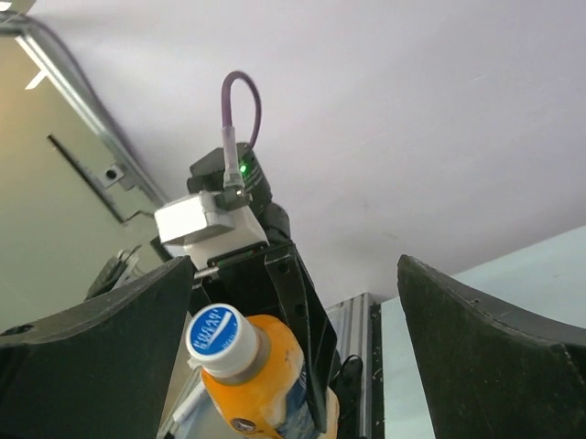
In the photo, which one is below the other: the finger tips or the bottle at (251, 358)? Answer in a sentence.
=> The bottle at (251, 358) appears below the finger tips in the photo.
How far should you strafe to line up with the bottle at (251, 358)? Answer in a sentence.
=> The TCP must translate sideways to align with the bottle at (251, 358), by 2.3 cm left.
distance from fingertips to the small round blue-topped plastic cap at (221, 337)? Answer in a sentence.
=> Measured from the fingertips, the small round blue-topped plastic cap at (221, 337) is 6.0 cm away.
